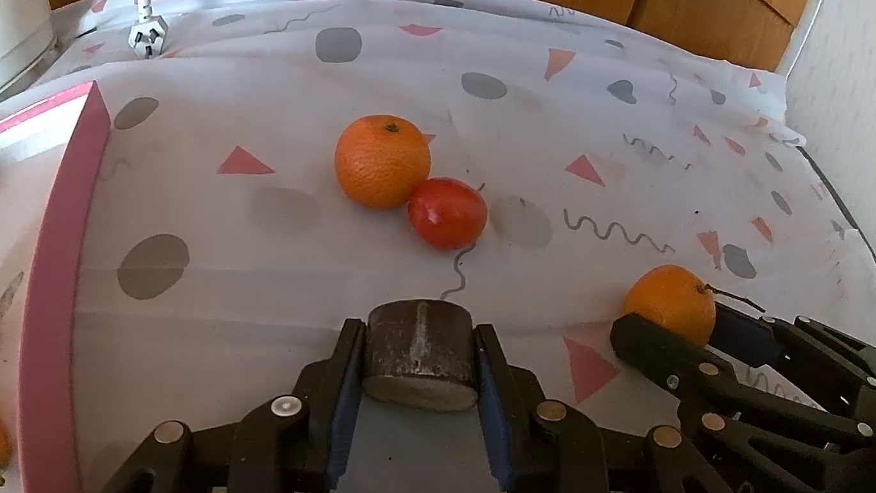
the red tomato seen at (446, 209) grip opening: 30 mm
the orange seen at (382, 157) width across: 37 mm
the red tomato seen at (446, 209) observed depth: 143 mm
the orange seen at (382, 157) observed depth: 144 mm
